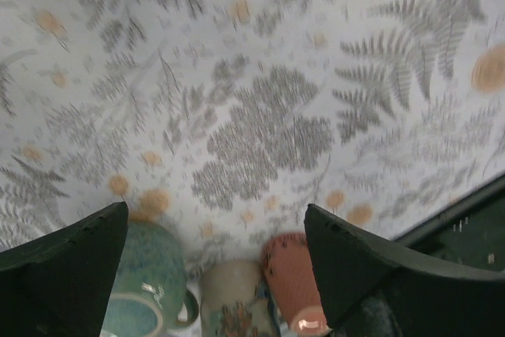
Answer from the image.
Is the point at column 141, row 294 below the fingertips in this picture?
yes
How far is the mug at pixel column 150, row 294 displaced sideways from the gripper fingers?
left: 2.2 inches
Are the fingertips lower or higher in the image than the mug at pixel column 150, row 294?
higher
